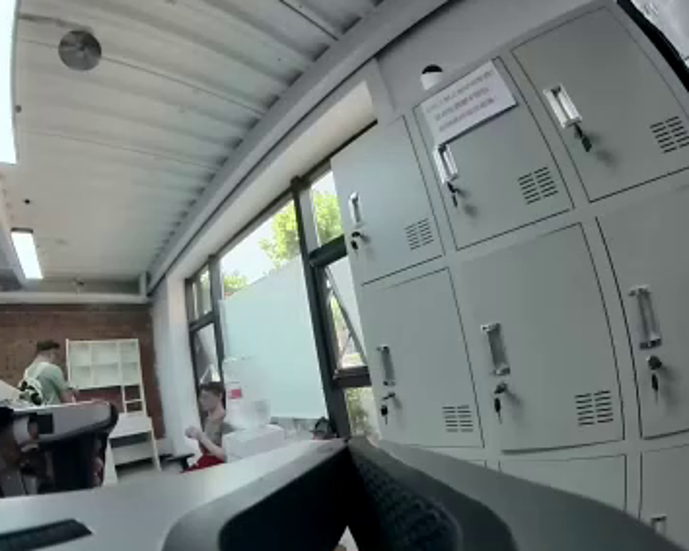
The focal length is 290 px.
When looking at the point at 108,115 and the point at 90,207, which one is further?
the point at 90,207

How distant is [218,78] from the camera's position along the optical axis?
156.4 centimetres

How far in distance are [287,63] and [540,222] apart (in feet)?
5.780

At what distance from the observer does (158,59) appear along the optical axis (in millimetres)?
1307

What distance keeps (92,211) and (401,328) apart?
3.174 meters

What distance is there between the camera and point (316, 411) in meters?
2.055

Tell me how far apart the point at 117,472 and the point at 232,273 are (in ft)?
11.094

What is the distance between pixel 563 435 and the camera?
0.438 m

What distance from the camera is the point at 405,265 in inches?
28.65

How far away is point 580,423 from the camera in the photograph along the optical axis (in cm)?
42.0

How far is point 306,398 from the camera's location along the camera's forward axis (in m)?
2.129

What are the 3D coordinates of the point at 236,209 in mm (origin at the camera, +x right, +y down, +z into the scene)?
(-959, -596, 2528)

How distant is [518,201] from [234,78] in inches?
71.52

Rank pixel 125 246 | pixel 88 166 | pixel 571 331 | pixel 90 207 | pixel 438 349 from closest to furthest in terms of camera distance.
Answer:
pixel 571 331, pixel 438 349, pixel 88 166, pixel 90 207, pixel 125 246

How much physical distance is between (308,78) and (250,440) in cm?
216.5

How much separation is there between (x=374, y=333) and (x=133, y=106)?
2.041 meters

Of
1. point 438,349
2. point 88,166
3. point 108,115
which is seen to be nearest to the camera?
point 438,349

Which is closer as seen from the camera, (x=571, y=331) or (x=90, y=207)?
(x=571, y=331)

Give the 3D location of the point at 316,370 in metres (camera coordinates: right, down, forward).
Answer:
(-0.207, 0.694, 2.070)

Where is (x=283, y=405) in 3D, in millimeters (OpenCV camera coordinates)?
(-524, 1102, 2332)

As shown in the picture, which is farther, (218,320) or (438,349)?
(218,320)

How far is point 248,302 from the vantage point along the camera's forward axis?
9.165 ft

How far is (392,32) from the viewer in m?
1.291
